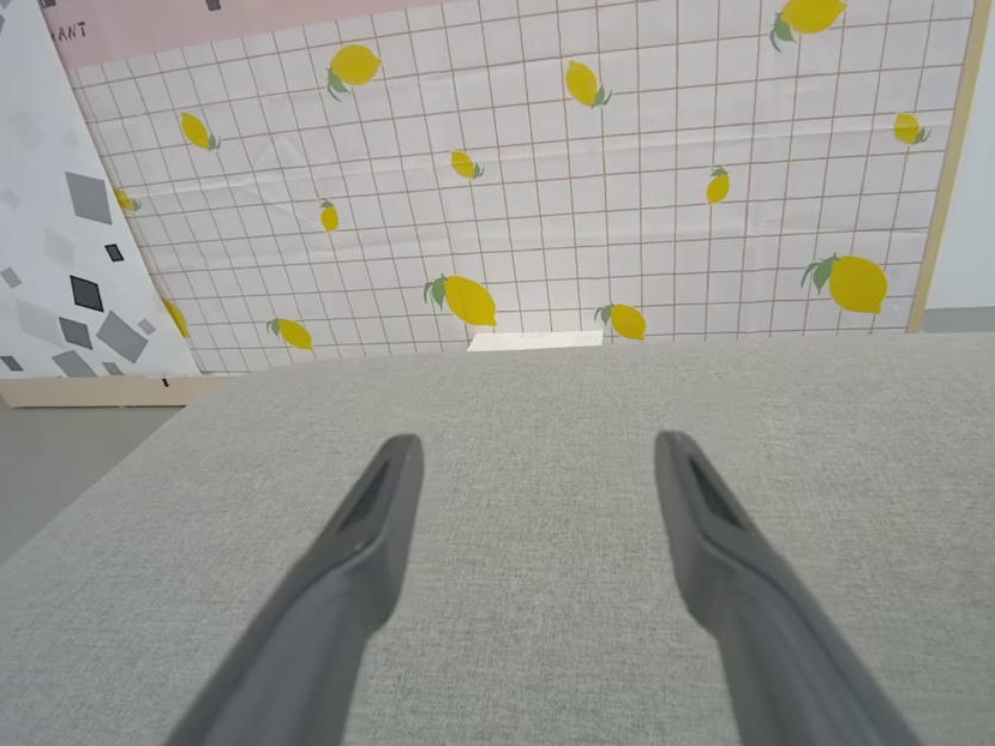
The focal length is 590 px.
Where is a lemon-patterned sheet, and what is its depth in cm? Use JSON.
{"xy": [427, 175], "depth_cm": 87.8}
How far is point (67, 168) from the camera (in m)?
0.977
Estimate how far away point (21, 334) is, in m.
1.246
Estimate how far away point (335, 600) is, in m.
0.074
